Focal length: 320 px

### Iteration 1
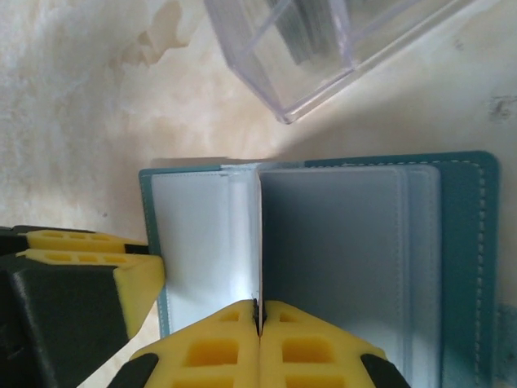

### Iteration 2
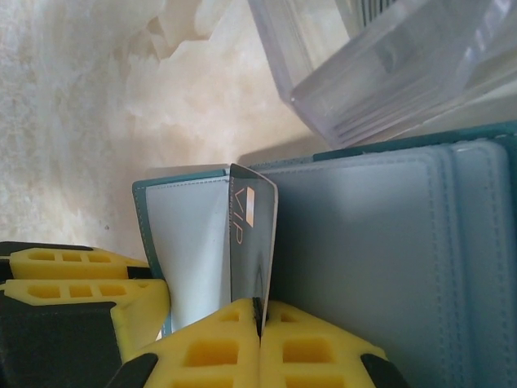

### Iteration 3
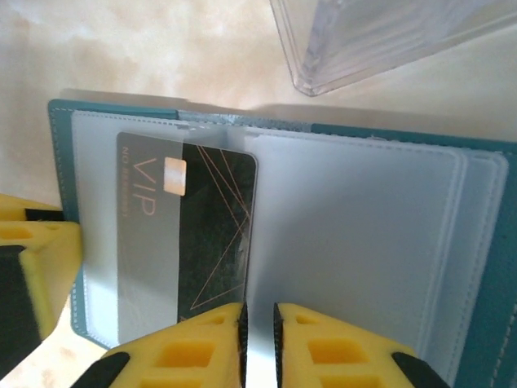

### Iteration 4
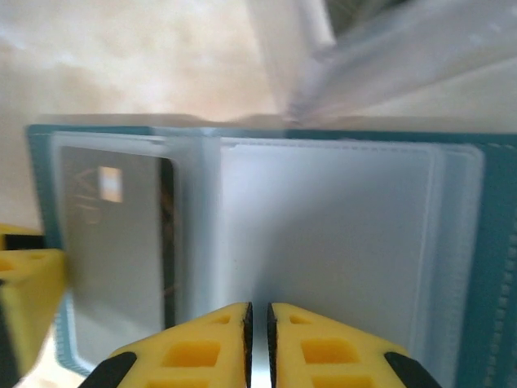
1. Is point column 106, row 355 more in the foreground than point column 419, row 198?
no
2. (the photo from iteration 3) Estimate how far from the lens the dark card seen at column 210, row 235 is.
The depth of the dark card seen at column 210, row 235 is 10.4 centimetres.
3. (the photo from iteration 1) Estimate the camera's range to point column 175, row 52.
Point column 175, row 52 appears at a camera distance of 16.5 centimetres.
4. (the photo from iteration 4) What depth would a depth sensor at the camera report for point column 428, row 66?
Judging by eye, point column 428, row 66 is 7.6 centimetres from the camera.
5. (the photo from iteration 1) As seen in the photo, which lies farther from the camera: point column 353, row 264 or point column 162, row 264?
Of point column 353, row 264 and point column 162, row 264, the camera is farther from point column 162, row 264.
